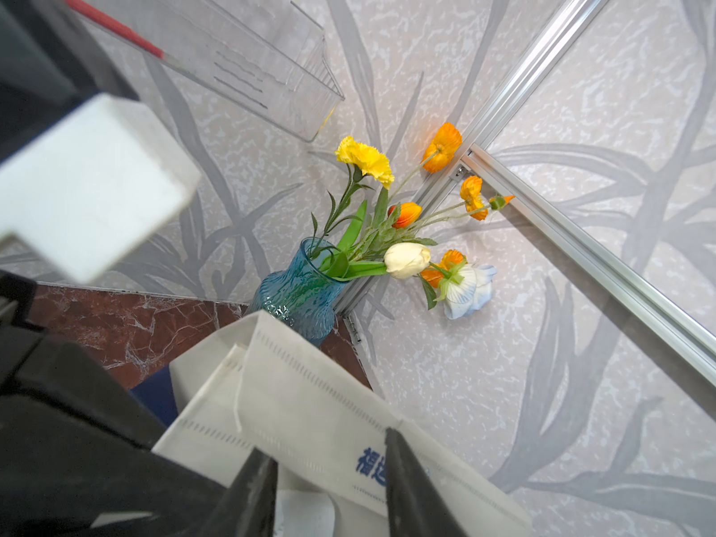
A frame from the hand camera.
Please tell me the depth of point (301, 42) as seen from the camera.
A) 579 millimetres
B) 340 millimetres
B
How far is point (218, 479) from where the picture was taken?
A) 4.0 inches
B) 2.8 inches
A
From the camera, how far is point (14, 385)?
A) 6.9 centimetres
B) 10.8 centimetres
A
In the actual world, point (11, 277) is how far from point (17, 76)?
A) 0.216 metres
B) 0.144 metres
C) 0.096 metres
C
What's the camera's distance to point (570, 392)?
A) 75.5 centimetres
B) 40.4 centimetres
B
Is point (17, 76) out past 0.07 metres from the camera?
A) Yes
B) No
B
